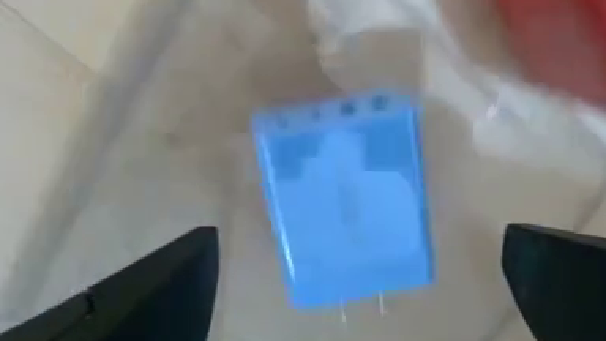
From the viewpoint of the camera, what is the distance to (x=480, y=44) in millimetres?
163

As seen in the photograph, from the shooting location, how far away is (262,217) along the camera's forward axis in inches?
6.84

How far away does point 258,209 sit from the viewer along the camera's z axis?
0.567ft

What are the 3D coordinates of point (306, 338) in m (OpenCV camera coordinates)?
(0.002, 0.063, 0.193)

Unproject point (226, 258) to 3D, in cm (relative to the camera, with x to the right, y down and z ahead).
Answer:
(-2.6, 3.0, 17.8)

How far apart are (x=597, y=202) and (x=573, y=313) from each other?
0.124 m

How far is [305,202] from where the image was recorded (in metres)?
0.138

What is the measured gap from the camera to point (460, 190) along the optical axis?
0.180 m

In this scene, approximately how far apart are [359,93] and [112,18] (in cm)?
7.7

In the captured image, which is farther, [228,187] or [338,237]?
[228,187]

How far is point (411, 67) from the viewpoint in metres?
0.163

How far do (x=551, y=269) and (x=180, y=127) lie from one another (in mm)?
115

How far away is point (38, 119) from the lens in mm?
158

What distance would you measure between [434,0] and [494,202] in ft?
0.245

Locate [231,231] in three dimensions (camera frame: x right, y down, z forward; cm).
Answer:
(-2.4, 2.0, 17.5)

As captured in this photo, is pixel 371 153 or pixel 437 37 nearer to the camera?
pixel 371 153

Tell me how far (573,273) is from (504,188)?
10.4 centimetres

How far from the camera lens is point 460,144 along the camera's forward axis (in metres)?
0.174

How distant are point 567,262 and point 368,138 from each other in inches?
2.44

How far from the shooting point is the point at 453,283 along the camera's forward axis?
0.631 feet
